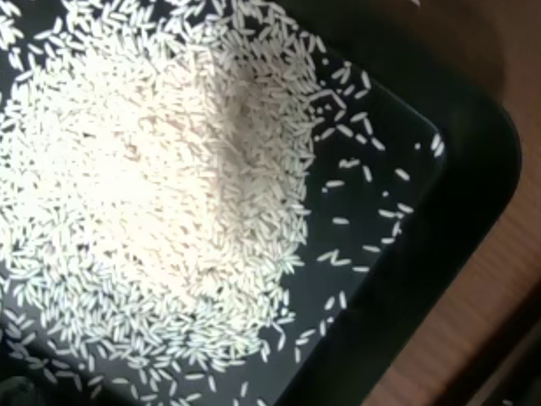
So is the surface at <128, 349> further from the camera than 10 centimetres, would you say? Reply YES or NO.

YES

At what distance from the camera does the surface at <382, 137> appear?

21.6 centimetres

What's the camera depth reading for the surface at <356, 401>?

19.8 centimetres

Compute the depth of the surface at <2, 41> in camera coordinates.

20.1 centimetres

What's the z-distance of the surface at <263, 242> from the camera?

21.7 centimetres

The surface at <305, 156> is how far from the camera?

21.4 centimetres

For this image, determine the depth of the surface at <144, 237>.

21.4 centimetres

